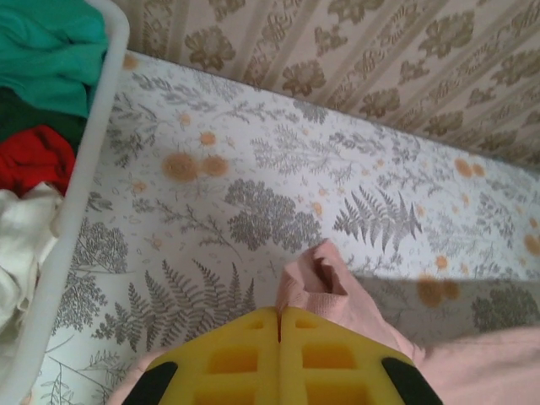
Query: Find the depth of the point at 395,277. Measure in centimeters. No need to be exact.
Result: around 44 centimeters
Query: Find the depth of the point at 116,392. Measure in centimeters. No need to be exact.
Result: around 26 centimeters
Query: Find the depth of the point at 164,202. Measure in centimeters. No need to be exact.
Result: around 36 centimeters
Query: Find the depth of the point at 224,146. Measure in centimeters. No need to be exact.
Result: around 42 centimeters
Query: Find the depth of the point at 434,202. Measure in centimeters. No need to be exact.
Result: around 53 centimeters
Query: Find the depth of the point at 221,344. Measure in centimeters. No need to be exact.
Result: around 7 centimeters
